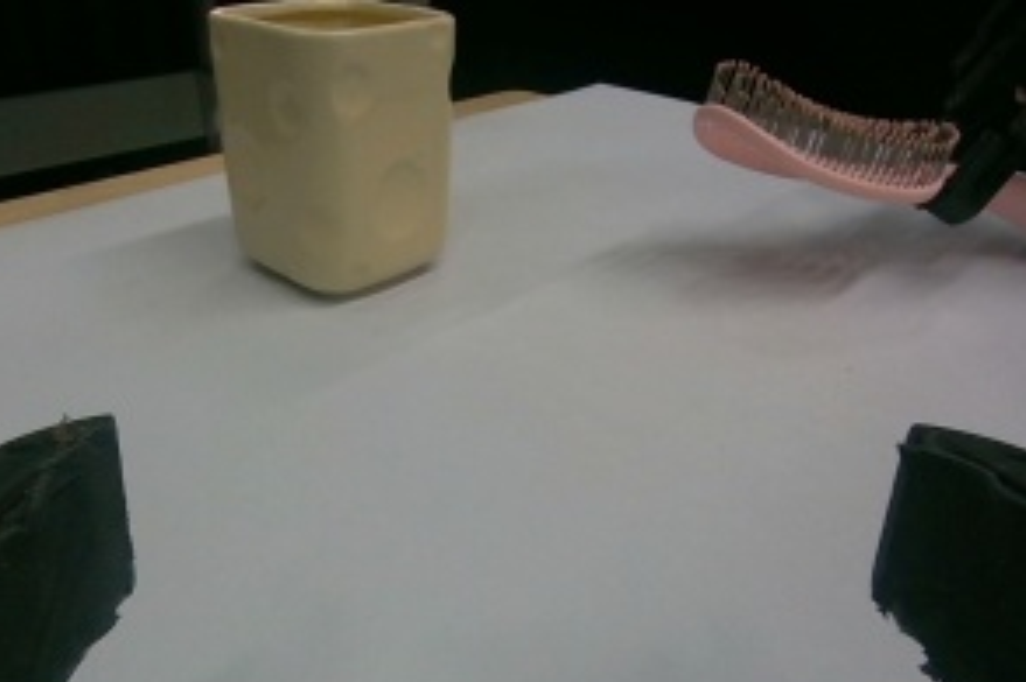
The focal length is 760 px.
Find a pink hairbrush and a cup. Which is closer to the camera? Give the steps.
Pink hairbrush: pixel (877, 159), depth ≈ 33.4 cm
Cup: pixel (330, 64), depth ≈ 27.9 cm
Comparison: 27.9 < 33.4
Answer: cup
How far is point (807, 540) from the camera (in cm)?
22.5
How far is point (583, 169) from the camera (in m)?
0.506
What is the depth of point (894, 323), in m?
0.339
